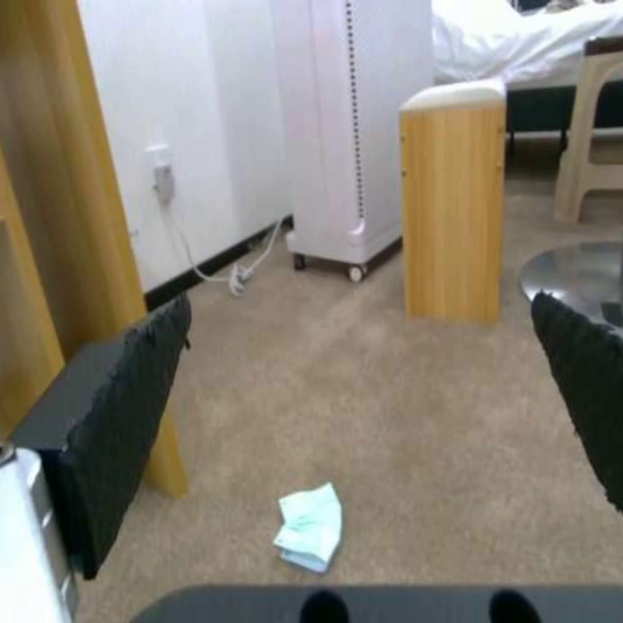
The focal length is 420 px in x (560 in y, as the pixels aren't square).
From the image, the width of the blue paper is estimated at 9 centimetres.
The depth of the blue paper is 64 centimetres.
